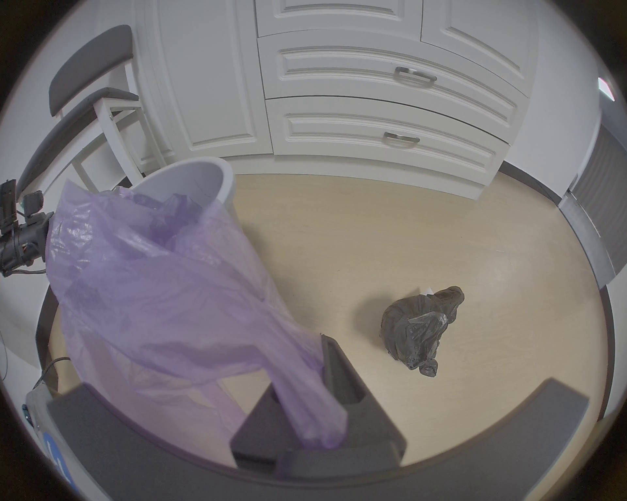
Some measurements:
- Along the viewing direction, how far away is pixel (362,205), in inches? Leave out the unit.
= 18.4
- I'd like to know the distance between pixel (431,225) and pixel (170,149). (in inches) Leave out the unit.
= 39.4
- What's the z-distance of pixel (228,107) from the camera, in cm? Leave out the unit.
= 39.0
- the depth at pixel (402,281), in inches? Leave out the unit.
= 12.8
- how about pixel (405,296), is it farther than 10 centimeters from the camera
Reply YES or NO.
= YES
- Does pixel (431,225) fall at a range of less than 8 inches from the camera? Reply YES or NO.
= NO
